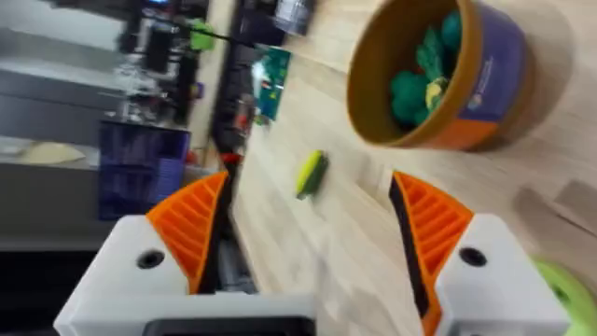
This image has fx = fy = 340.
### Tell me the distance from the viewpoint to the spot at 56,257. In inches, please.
around 129.7 in

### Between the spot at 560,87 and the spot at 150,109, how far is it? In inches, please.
around 124.1 in

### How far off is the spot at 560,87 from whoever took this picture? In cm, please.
around 26.0 cm

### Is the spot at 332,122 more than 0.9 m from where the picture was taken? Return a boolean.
false

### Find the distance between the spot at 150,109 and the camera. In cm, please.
around 298.7 cm

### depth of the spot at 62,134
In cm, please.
around 346.7 cm

